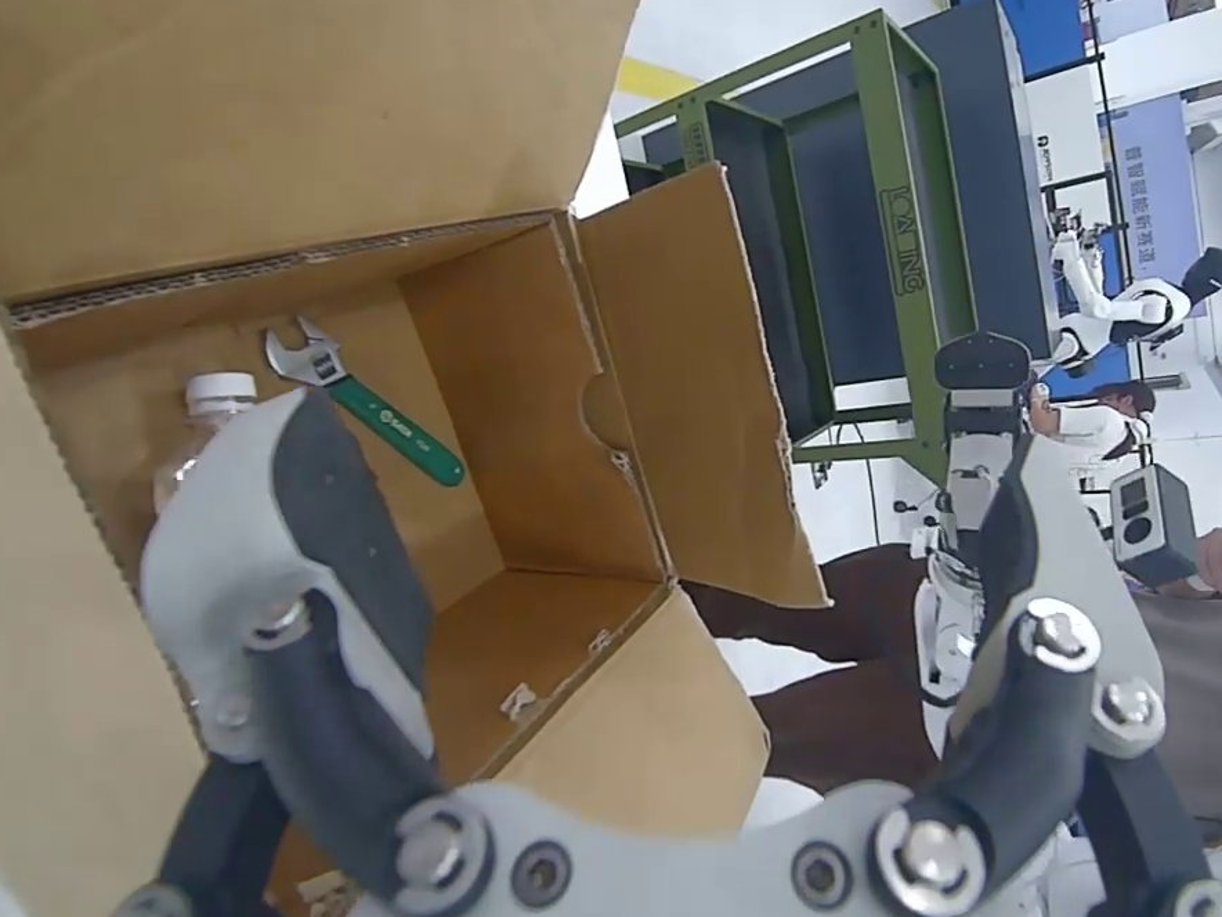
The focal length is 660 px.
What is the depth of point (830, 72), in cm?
130.6
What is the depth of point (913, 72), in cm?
116.5
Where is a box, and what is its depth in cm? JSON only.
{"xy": [172, 58], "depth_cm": 16.6}
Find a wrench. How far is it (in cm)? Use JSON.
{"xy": [382, 410], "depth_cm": 41.1}
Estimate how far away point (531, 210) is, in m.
0.34
